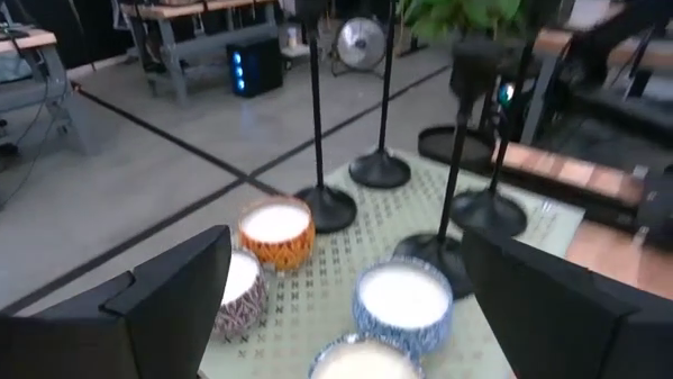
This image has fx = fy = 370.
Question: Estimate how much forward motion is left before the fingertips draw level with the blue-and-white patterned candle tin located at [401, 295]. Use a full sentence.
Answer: The axial distance from the jaws to the blue-and-white patterned candle tin located at [401, 295] is 11 cm.

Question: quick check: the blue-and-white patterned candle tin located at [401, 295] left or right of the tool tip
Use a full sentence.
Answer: For alignment with the blue-and-white patterned candle tin located at [401, 295], the direction of travel is right.

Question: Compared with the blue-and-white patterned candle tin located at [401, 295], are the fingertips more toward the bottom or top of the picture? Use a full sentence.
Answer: The fingertips are closer to the top edge than the blue-and-white patterned candle tin located at [401, 295].

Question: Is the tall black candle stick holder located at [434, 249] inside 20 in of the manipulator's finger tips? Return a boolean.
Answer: true

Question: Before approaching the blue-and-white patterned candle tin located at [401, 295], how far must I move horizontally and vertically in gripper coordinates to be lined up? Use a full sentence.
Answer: The in-plane displacement from the gripper axis to the blue-and-white patterned candle tin located at [401, 295] amounts to 5 cm to the right and 10 cm down.

